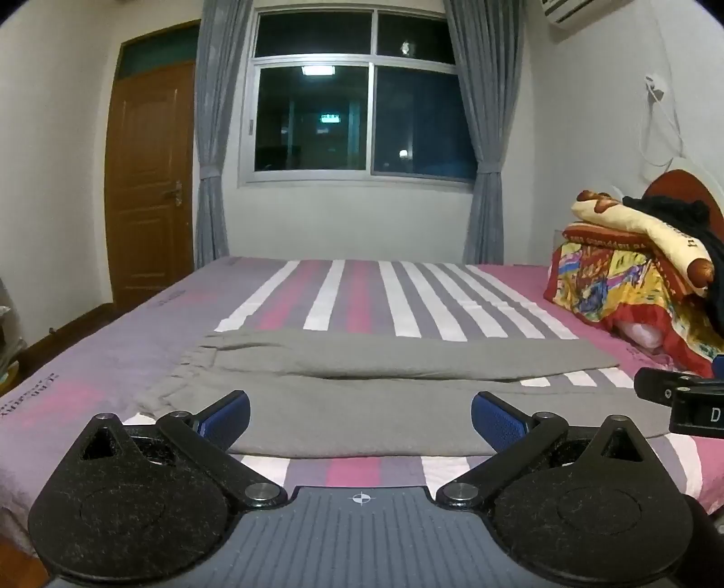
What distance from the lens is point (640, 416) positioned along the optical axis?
0.388 metres

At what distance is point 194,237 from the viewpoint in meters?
1.910

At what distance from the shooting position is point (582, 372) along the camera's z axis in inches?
20.99

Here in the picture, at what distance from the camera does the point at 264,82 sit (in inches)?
70.85

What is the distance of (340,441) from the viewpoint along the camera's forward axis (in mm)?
366

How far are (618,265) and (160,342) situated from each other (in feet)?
3.743

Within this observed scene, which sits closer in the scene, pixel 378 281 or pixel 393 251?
pixel 378 281

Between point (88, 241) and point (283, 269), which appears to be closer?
point (283, 269)

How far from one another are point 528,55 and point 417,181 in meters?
1.425

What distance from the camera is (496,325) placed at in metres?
0.750

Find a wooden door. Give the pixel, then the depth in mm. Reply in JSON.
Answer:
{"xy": [150, 181], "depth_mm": 1793}

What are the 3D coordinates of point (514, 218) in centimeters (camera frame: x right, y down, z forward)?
(105.9, -66.8, 211.7)

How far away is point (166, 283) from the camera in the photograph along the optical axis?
6.558 ft

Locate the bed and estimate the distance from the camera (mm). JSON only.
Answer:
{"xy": [344, 299], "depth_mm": 914}

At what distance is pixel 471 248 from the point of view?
2110mm

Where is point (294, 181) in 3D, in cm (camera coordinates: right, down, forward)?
(-41.9, -83.4, 197.8)

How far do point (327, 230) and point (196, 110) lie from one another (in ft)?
3.863

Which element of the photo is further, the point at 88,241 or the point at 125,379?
the point at 88,241

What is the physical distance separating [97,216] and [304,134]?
5.250 feet
